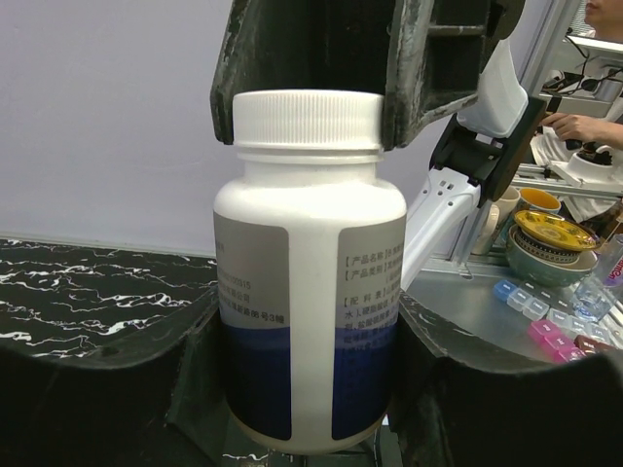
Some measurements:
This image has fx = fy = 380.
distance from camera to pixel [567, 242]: 65.6 cm
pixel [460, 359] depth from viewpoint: 6.9 cm
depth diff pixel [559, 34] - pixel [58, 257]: -9.9 cm
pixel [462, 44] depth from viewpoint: 11.9 cm
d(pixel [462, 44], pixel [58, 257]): 71.5 cm
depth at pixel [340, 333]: 8.9 cm
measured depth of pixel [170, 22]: 54.7 cm
